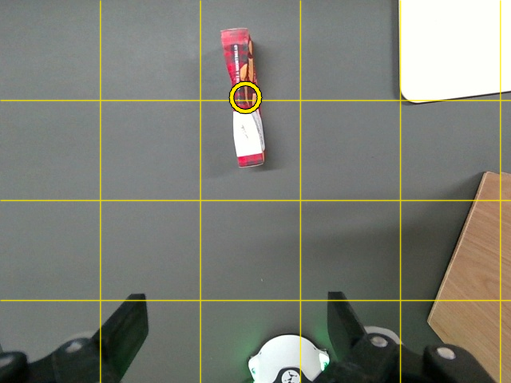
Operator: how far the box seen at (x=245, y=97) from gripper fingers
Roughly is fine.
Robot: 379 mm.
